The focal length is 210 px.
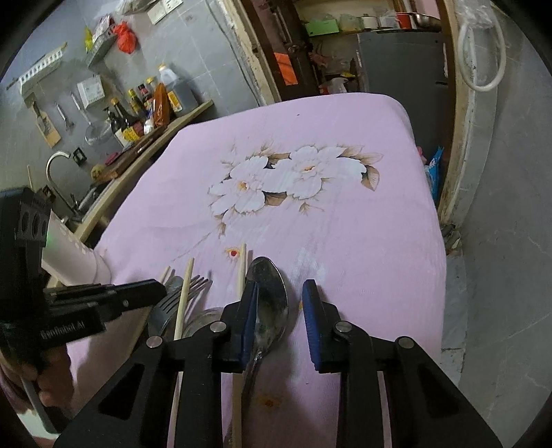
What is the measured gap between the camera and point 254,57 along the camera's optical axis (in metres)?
0.537

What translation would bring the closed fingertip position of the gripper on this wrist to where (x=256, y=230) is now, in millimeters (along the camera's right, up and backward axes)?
(-18, 38, -43)

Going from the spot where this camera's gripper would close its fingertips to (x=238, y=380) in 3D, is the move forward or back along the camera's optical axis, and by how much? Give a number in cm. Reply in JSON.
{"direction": "back", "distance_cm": 3.1}

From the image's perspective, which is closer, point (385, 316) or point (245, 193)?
point (385, 316)

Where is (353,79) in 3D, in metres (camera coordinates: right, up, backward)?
(0.559, 1.135, -1.193)

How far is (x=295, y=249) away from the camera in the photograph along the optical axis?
0.485 ft

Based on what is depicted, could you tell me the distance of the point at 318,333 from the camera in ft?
0.251

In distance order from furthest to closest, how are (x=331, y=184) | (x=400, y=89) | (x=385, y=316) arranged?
(x=400, y=89) > (x=331, y=184) > (x=385, y=316)

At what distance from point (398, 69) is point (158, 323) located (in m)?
1.131

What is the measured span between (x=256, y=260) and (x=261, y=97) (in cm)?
74.5

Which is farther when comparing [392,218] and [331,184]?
[331,184]

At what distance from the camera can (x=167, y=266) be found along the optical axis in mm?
182

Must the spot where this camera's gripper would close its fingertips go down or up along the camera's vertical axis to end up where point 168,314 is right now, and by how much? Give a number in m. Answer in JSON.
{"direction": "down", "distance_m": 0.020}

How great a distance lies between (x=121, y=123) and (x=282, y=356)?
105.1 centimetres

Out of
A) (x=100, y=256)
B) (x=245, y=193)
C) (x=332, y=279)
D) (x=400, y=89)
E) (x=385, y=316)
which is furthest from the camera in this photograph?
(x=400, y=89)

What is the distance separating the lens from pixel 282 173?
21.5cm

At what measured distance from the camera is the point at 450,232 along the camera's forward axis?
0.765 meters

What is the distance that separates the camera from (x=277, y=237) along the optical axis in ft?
0.526

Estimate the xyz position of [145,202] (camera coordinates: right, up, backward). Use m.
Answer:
(-0.216, 0.050, -0.298)

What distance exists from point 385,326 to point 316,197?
116mm

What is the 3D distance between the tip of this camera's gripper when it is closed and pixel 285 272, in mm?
14

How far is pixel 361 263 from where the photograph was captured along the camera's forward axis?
0.411 ft

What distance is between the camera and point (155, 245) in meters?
0.212

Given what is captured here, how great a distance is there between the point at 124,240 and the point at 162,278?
0.149 meters

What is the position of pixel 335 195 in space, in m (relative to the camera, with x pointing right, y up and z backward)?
(0.048, 0.031, -0.170)
